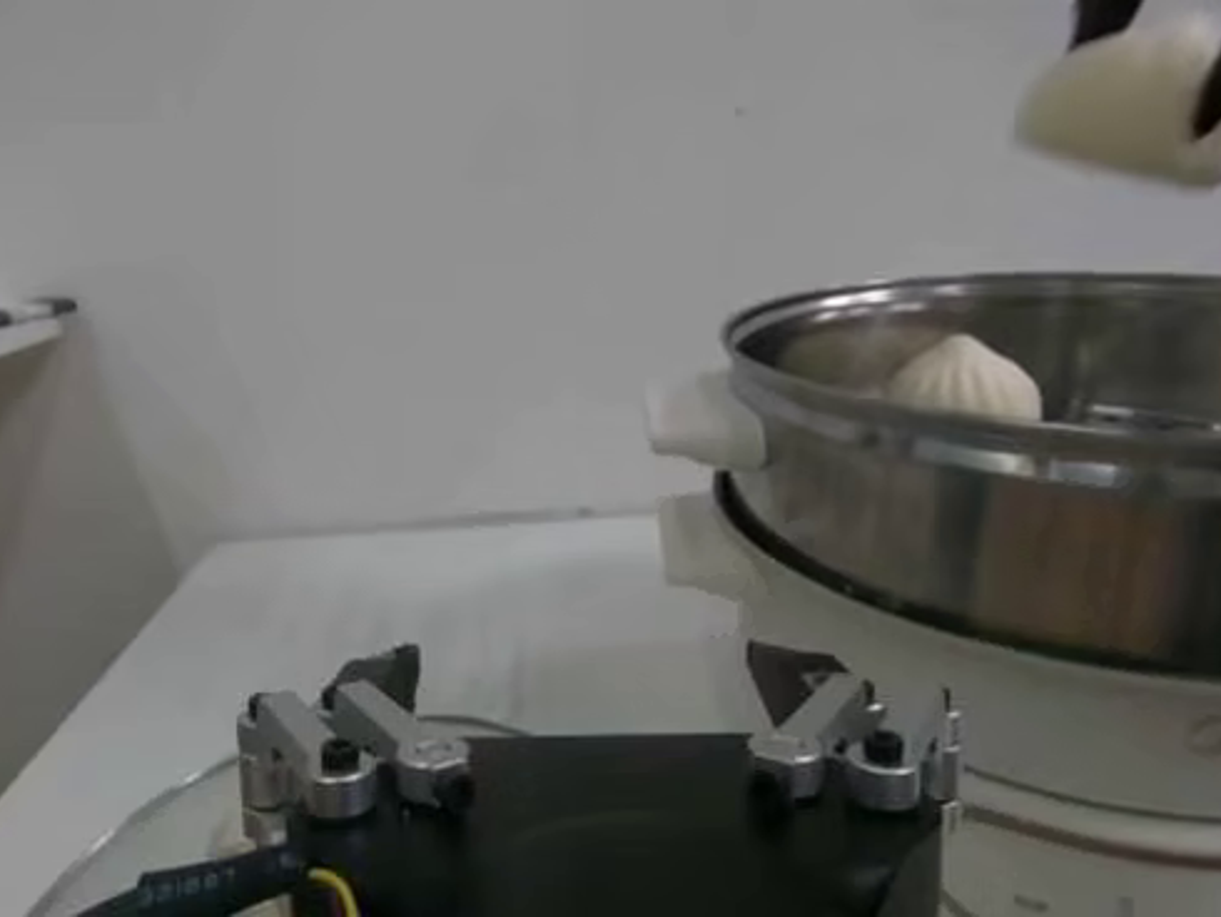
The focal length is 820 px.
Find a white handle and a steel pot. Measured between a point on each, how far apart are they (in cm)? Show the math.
White handle: at (703, 427), depth ≈ 32.8 cm
Steel pot: at (1110, 536), depth ≈ 22.6 cm
Difference in the image plane ≈ 10.0 cm
Depth difference = 32.8 − 22.6 = 10.2 cm
Total distance = √(difference in the image plane² + depth difference²) = √(10.0² + 10.2²) = 14.3 cm
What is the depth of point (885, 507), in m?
0.267
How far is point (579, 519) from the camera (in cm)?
71.5
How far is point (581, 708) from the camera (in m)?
0.473
